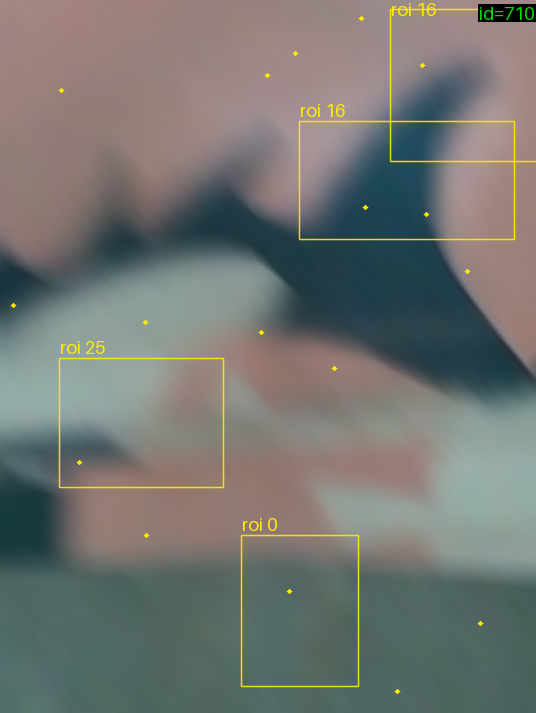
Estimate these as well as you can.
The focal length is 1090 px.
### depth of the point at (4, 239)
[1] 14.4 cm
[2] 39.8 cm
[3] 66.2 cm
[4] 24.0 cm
[1] 14.4 cm

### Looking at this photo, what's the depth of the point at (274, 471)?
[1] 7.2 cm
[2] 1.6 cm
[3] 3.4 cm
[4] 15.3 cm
[4] 15.3 cm

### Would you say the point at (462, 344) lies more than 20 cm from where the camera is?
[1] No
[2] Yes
[1] No

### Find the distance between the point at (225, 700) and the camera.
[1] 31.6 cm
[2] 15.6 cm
[2] 15.6 cm

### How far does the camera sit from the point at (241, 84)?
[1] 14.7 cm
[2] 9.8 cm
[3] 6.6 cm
[1] 14.7 cm

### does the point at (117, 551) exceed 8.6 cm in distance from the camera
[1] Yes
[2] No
[1] Yes

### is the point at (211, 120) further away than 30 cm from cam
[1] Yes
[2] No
[2] No

